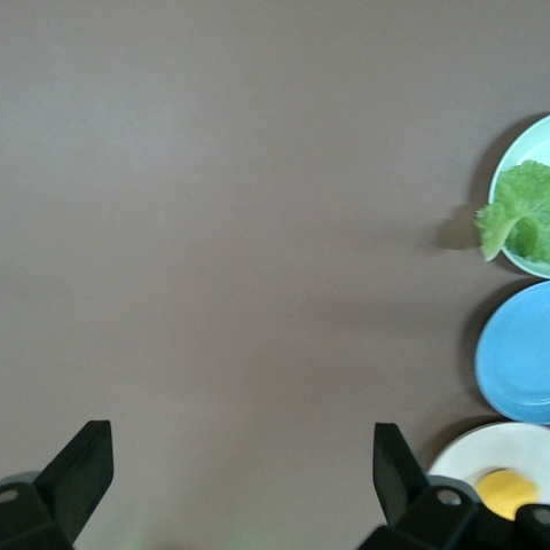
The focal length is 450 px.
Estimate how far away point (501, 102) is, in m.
0.519
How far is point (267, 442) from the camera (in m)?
0.617
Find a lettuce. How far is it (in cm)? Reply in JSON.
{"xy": [535, 214], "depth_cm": 52.5}
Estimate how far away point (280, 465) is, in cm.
62.6
